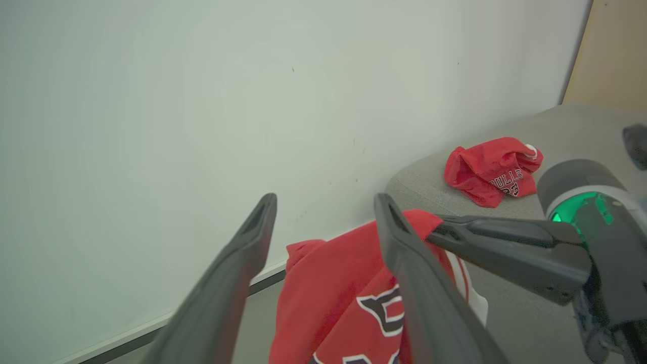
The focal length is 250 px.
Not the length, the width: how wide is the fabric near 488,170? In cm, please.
12.0 centimeters

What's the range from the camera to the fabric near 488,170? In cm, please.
45.5 centimeters

